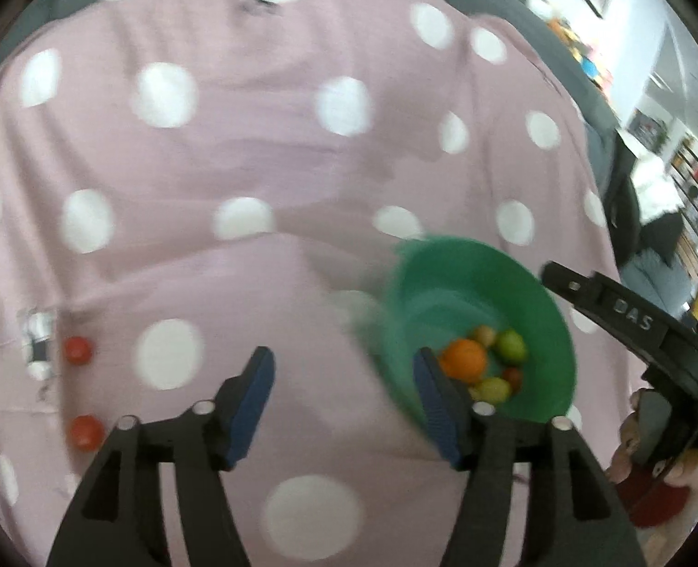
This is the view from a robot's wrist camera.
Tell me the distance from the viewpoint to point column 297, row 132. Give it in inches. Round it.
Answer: Approx. 11 inches.
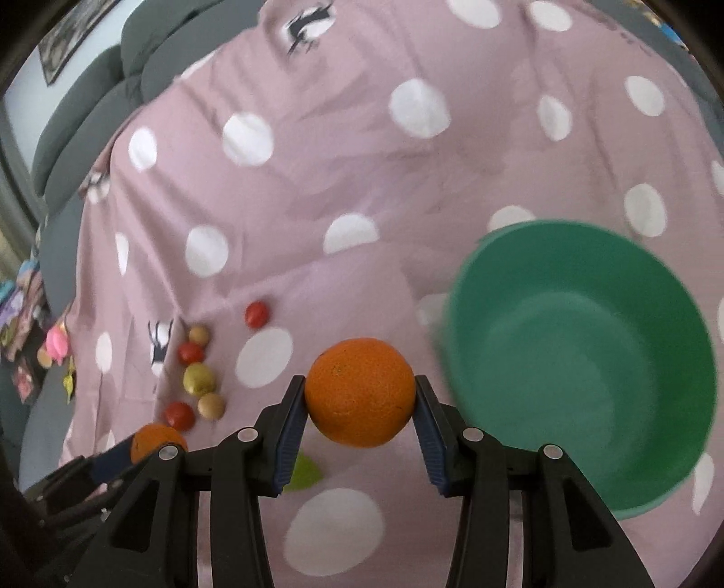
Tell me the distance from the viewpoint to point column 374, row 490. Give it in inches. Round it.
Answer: Approx. 6 inches.
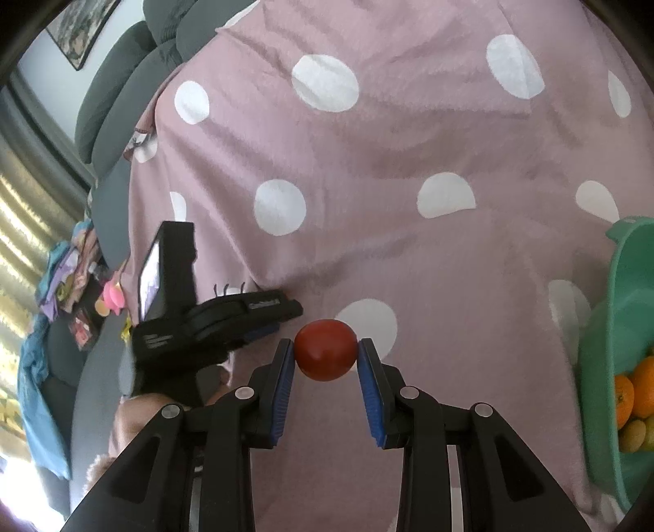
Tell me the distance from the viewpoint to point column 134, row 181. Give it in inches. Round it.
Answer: Approx. 14 inches.
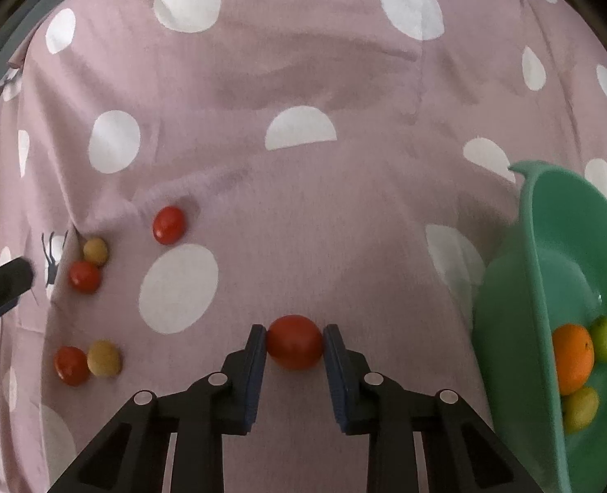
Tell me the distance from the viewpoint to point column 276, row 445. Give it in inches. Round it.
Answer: Approx. 4 inches.
